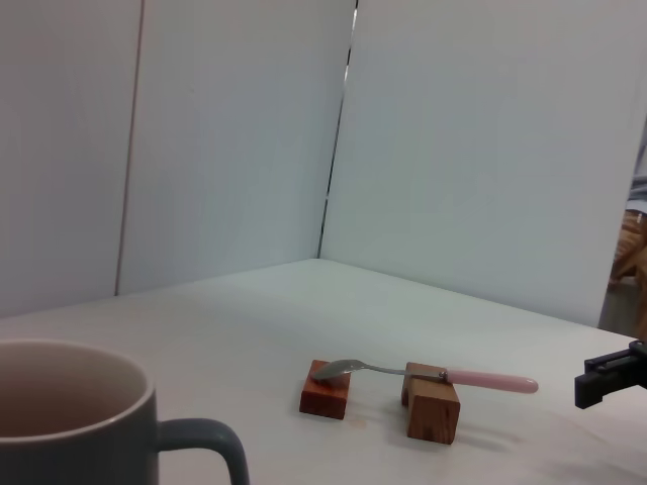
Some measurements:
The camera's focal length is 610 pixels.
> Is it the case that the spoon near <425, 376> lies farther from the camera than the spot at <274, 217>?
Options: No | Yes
No
